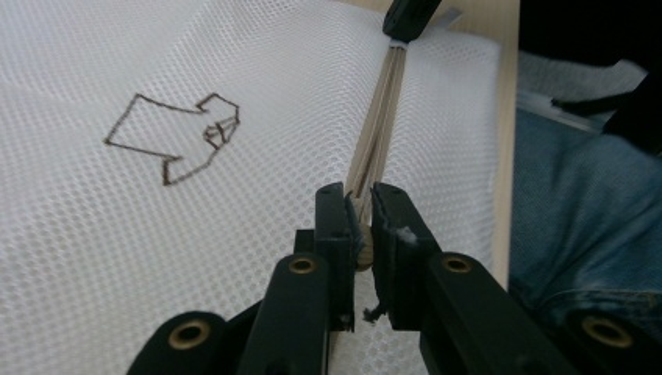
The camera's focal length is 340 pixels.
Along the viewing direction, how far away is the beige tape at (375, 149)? Its depth is about 19.0 cm.
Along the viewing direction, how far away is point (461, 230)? Its depth is about 17.6 cm.
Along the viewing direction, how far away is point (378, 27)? Its depth is about 24.6 cm.
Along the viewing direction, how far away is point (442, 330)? Its depth is about 6.6 cm.
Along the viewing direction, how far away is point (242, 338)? Its depth is about 6.5 cm.
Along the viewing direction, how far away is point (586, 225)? Its depth is about 26.3 cm.
